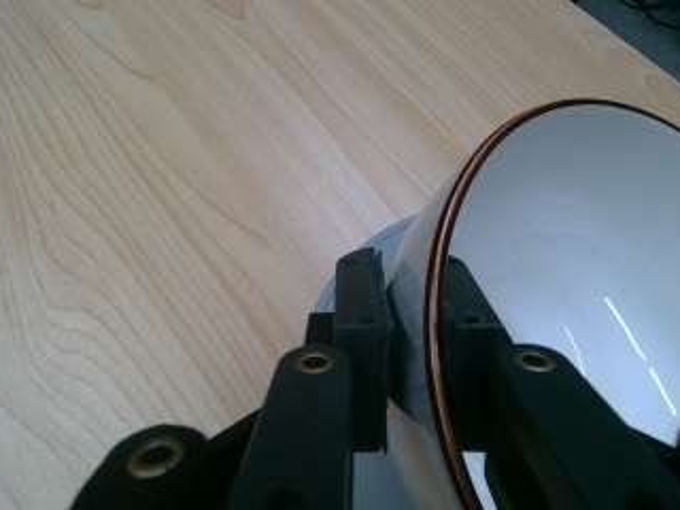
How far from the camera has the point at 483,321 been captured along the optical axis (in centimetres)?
7.4

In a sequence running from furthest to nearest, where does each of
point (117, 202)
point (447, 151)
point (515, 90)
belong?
point (515, 90)
point (447, 151)
point (117, 202)

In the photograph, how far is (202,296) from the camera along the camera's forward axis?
182mm

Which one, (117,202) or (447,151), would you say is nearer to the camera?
(117,202)

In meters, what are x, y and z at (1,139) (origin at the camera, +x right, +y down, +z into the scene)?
(-0.152, -0.052, 0.213)

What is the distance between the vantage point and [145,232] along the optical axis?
19.4 centimetres

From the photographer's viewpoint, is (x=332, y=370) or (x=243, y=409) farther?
(x=243, y=409)

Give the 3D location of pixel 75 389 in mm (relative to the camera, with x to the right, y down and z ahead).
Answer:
(-92, 47, 164)

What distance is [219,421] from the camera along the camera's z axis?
16.1cm

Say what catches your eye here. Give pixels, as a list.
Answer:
- white bowl [615,264]

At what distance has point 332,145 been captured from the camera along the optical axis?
0.723 ft

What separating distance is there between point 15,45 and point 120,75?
5.8 cm

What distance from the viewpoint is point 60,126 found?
8.56 inches

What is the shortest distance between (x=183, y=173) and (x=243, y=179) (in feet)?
0.087

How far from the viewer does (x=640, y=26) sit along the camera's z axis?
4.824ft

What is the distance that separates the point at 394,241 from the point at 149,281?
0.324 feet

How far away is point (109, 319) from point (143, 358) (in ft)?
0.068

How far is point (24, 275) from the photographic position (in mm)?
183
